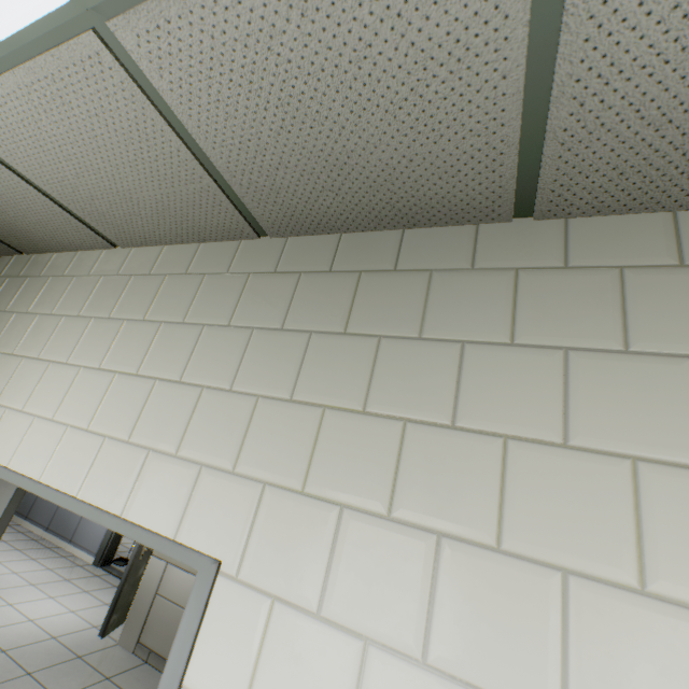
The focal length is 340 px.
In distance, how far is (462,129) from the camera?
0.88 meters

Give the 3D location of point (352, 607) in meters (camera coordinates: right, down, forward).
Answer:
(0.02, 0.61, 0.80)

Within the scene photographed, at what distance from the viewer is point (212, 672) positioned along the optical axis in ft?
2.78

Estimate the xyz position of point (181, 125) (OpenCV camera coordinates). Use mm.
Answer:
(-515, -691, 1087)

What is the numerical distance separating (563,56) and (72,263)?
2454mm

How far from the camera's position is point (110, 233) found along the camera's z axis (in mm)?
1786

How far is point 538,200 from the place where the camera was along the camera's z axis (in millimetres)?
1010

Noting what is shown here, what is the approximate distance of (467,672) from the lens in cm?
69

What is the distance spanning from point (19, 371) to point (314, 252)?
164 cm

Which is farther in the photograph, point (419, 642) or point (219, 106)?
point (219, 106)

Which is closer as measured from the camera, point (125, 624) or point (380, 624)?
point (380, 624)

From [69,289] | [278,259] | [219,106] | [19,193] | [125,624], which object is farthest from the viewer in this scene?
[125,624]

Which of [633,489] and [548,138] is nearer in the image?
[633,489]

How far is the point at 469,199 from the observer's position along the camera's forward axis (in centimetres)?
106

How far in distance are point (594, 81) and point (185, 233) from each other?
61.1 inches

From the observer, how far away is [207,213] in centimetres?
144

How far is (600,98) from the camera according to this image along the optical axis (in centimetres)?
75

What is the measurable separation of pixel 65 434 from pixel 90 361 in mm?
330

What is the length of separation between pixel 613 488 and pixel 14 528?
10.2 m

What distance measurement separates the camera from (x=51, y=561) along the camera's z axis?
19.5ft

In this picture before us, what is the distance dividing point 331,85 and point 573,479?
109 centimetres

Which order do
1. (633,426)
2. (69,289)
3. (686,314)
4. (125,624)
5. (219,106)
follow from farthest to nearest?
(125,624)
(69,289)
(219,106)
(686,314)
(633,426)

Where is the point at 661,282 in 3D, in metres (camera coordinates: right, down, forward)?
(0.80, -0.16, 0.87)
